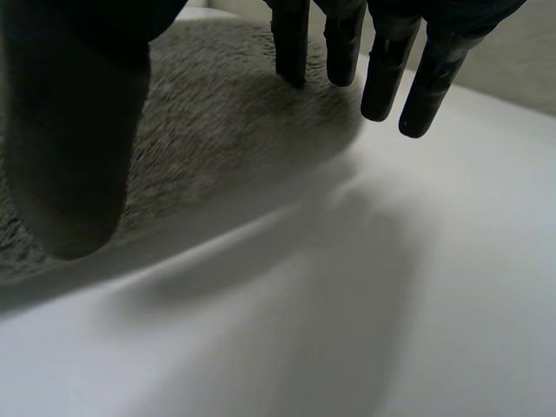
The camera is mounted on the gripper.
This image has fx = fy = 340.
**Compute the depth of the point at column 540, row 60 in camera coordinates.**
approx. 48.8 cm

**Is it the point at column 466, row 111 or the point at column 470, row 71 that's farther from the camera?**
the point at column 470, row 71

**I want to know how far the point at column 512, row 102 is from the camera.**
approx. 52.5 cm

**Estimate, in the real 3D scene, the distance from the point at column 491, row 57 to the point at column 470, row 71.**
approx. 3.3 cm

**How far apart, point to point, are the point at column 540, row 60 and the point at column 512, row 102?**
approx. 6.3 cm

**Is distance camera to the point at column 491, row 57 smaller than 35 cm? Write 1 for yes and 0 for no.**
0

